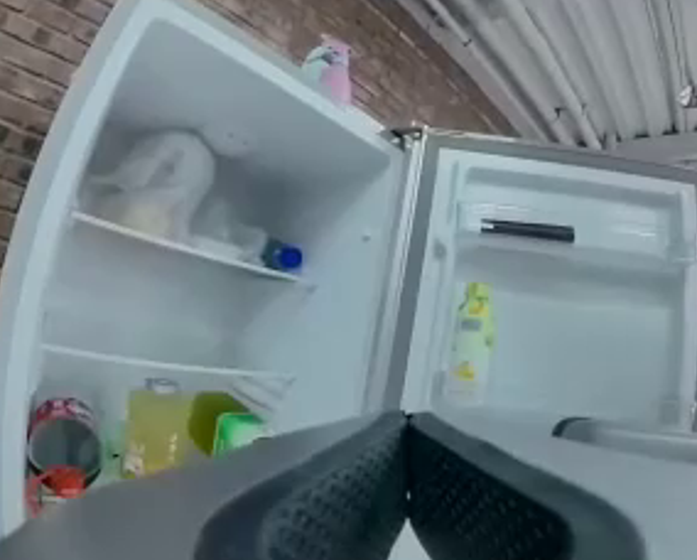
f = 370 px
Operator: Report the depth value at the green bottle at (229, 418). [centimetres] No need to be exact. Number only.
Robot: 66
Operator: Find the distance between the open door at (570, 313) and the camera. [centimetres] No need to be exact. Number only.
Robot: 45
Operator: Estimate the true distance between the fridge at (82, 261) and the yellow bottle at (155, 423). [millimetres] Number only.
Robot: 350
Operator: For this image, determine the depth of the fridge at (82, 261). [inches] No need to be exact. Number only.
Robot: 26
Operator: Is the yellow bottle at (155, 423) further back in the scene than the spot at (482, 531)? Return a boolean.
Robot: true
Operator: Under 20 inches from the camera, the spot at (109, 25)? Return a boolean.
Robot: true
